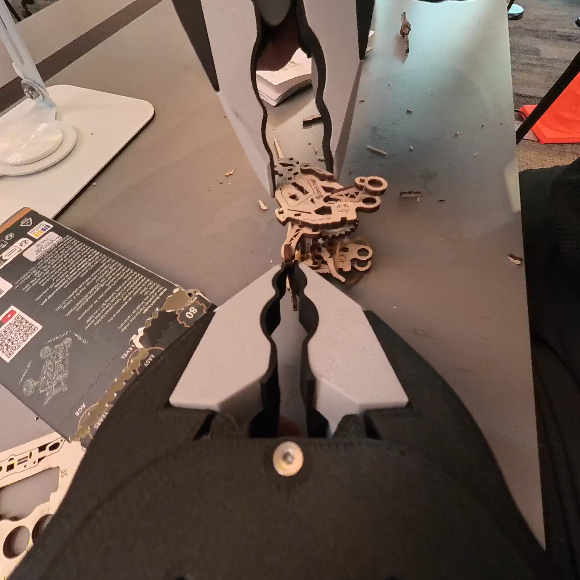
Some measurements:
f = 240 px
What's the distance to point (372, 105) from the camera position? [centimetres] Looks like 28.5 cm.
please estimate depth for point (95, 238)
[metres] About 0.209 m from the camera.
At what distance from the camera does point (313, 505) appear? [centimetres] I'd estimate 4.3 cm.
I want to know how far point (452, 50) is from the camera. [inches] Maybe 13.1 in.
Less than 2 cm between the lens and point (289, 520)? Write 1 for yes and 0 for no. 0
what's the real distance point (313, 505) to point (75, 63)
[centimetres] The distance is about 55.4 cm.
